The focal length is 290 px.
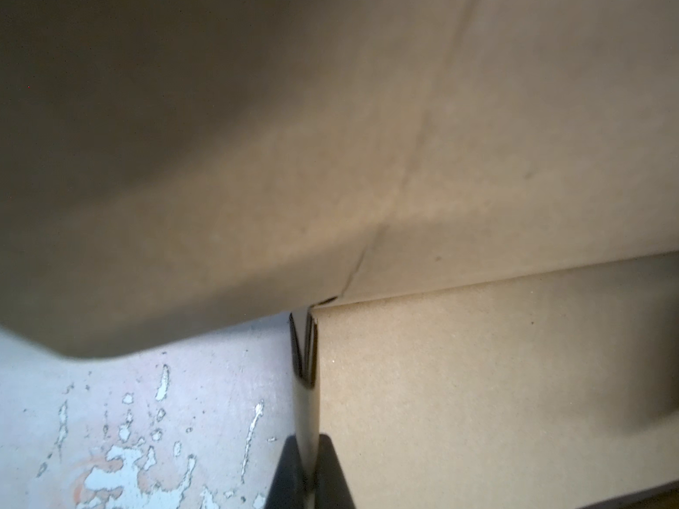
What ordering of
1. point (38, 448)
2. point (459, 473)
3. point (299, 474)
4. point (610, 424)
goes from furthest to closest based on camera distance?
point (610, 424)
point (459, 473)
point (38, 448)
point (299, 474)

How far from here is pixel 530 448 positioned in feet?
0.557

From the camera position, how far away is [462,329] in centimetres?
14.7

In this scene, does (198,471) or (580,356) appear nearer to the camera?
(198,471)

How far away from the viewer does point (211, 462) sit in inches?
5.11

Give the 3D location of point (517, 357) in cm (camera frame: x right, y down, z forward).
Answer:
(8.9, 5.0, 15.7)

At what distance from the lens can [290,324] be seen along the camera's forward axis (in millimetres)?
131

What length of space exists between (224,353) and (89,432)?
0.068m

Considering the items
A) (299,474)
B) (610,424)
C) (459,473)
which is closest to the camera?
(299,474)

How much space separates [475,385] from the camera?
152 mm

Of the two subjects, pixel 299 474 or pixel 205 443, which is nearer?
pixel 299 474

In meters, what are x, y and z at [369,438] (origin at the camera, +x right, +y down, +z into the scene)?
(0.014, 0.085, 0.142)

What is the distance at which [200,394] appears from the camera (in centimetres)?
12.5

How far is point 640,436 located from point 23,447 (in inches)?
12.97

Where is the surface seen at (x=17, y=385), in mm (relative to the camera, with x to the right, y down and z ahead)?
(-134, 51, 104)

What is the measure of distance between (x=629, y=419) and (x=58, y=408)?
0.987ft

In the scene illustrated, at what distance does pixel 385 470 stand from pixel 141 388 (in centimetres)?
12.5

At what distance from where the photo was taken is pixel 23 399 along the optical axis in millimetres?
106

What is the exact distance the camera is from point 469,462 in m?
0.160

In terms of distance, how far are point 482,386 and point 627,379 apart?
3.63 inches

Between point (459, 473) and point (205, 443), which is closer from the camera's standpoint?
point (205, 443)

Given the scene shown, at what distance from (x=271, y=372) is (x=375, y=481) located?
0.078 m

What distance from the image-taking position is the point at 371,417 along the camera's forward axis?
0.140 meters
